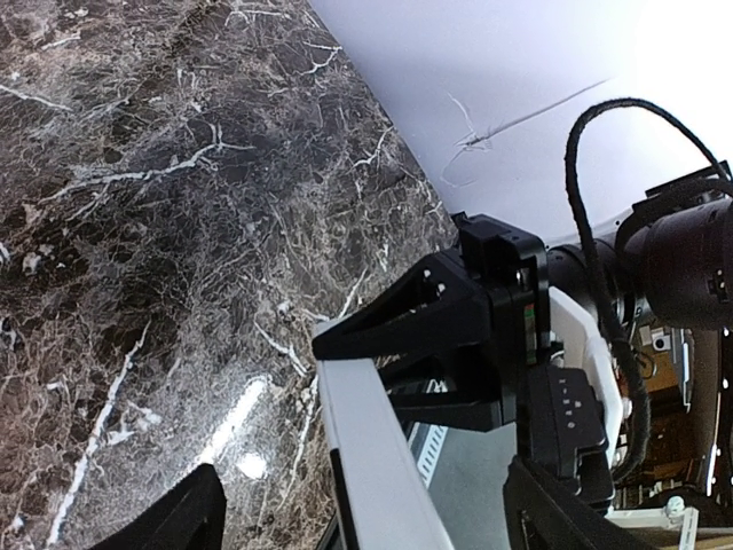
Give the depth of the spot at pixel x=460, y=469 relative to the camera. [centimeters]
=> 51.2
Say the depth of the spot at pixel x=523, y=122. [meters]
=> 0.651
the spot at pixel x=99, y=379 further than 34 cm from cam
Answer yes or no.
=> no
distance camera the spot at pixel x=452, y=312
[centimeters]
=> 15.2
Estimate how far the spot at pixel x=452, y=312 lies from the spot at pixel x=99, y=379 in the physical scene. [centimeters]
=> 22.6
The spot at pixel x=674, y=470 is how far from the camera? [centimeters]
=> 344.0
